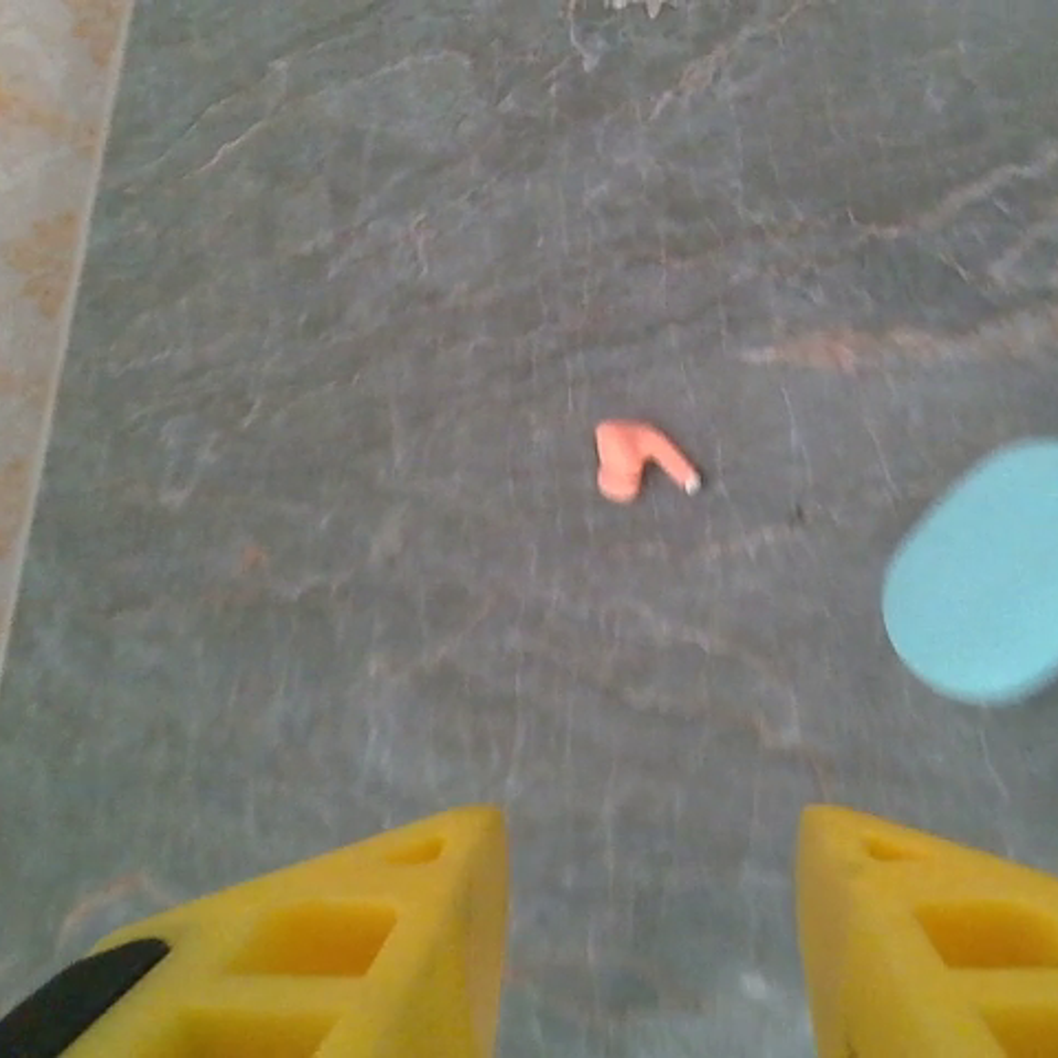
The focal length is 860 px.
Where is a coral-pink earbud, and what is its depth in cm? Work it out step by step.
Pixel: (642, 461)
Edges: (598, 462), (684, 455)
Size in the image = √((684 − 598)² + (462 − 455)²) = 86 px
True size ≈ 2.4 cm
Depth = focal length × true size / size in the image = 860 × 2.4 / 86 = 24.0 cm
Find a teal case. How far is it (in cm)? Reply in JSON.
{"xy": [1019, 569], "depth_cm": 17.7}
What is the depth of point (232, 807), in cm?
33.7
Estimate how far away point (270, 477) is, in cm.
33.5
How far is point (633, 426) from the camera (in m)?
0.244
